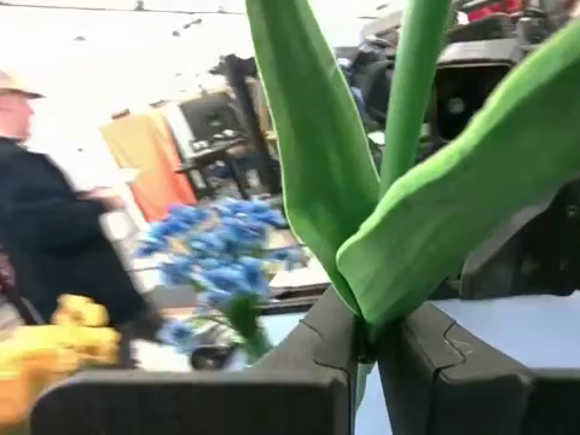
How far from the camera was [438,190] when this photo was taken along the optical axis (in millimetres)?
71

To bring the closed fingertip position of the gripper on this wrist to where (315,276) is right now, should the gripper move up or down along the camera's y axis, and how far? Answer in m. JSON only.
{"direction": "down", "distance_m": 0.110}

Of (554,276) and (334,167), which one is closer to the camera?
(334,167)

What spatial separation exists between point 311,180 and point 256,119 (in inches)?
39.34

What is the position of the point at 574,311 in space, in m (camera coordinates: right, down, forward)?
(0.388, 0.128, 0.491)

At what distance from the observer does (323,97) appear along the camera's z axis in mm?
86

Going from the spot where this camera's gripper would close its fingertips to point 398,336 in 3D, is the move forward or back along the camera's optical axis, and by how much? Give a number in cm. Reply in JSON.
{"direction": "back", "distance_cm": 3.5}

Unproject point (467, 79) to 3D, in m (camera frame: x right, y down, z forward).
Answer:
(0.093, -0.073, 0.197)

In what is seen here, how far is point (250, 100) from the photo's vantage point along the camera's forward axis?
1.042m

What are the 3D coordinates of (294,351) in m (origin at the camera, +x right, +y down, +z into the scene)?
(0.001, 0.022, 0.063)

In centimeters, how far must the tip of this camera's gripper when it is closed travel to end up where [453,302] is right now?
57.0

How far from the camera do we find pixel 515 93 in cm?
5.9

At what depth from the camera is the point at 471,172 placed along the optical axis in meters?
0.068

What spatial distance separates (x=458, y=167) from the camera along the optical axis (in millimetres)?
68

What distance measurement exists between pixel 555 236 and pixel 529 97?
0.429 feet

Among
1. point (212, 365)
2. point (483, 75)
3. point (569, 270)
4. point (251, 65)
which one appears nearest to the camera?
point (569, 270)

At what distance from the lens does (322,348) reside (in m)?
0.064

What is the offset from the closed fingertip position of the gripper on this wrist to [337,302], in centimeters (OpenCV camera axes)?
(-1.1, -0.2, -2.4)

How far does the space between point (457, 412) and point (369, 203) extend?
0.054m

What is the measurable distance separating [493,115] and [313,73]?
39 mm

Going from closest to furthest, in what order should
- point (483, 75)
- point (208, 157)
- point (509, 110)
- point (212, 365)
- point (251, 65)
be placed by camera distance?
point (509, 110) → point (483, 75) → point (212, 365) → point (251, 65) → point (208, 157)

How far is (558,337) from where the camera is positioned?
0.463 metres

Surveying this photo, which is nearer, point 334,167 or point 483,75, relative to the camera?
point 334,167

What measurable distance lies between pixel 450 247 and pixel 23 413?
32.2 cm

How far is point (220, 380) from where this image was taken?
0.035m

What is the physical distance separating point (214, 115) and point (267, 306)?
3.436 metres
